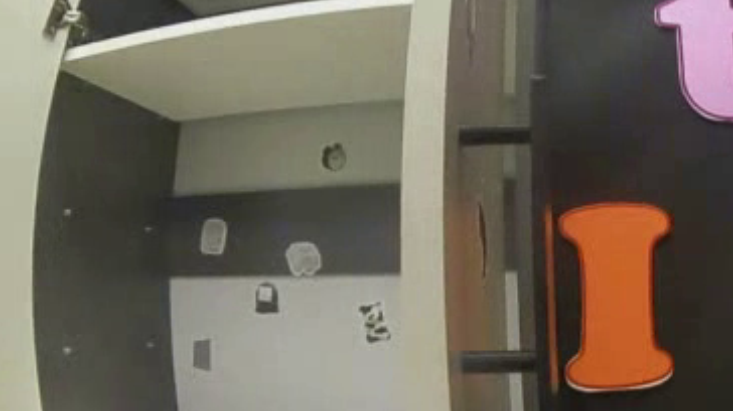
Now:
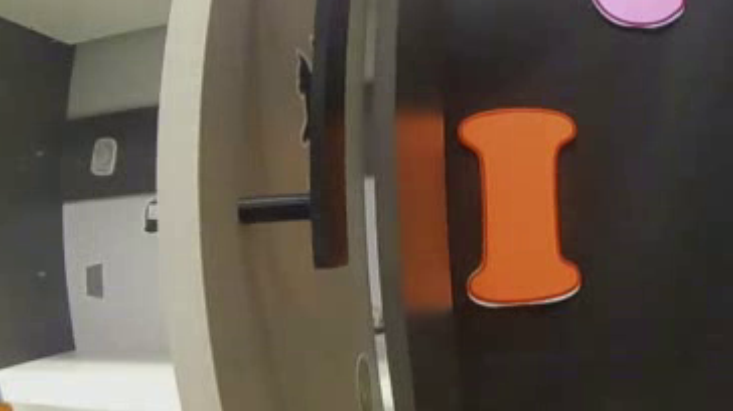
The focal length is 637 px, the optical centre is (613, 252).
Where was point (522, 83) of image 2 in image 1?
[619, 178]
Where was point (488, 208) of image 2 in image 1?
[587, 299]
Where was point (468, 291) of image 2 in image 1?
[567, 377]
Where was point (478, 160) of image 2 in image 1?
[578, 253]
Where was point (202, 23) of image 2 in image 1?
[435, 203]
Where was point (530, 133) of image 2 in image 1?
[627, 228]
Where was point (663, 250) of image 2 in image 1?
out of view
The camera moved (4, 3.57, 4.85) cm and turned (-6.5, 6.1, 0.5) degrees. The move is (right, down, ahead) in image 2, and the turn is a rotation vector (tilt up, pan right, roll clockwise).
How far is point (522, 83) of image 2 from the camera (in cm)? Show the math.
In image 1: (619, 178)
Lens distortion: too large to triangulate
Estimated depth ≈ 87.6 cm
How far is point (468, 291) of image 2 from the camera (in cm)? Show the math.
In image 1: (567, 377)
Lens distortion: too large to triangulate
Estimated depth ≈ 85.2 cm
